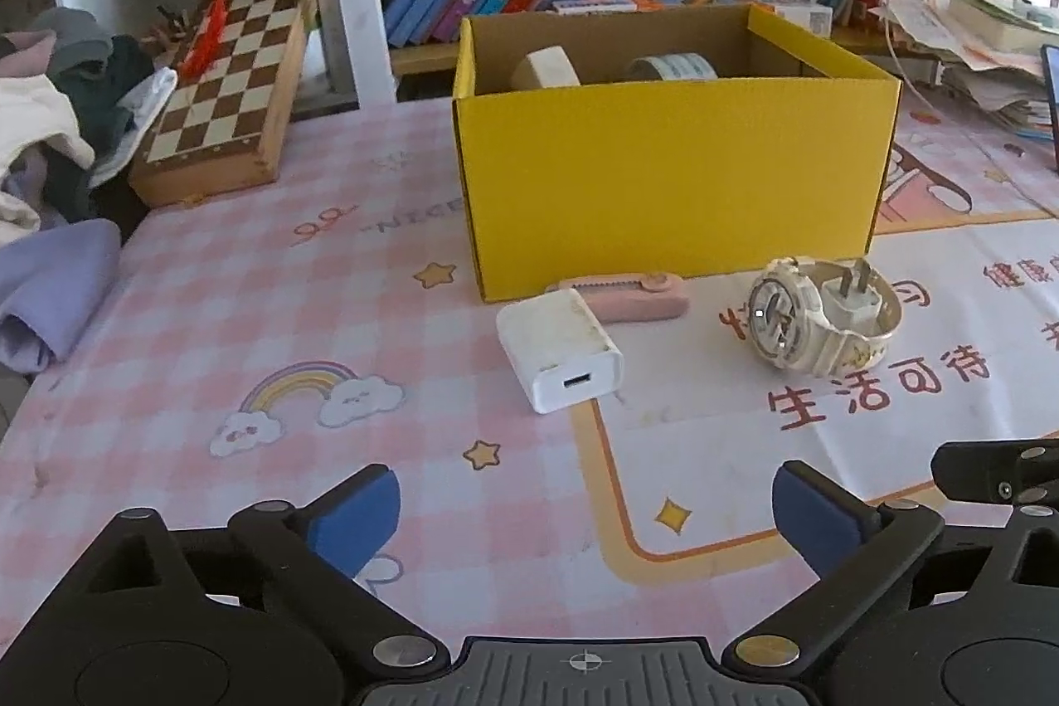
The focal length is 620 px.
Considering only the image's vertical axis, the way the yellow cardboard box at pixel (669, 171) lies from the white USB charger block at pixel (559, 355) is up.
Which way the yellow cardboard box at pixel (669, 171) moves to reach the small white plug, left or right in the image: right.
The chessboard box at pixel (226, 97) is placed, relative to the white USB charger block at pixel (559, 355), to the left in this shot.
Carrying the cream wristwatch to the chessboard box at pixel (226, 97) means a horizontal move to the left in the frame.
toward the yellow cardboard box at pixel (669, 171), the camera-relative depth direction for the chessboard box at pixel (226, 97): closer
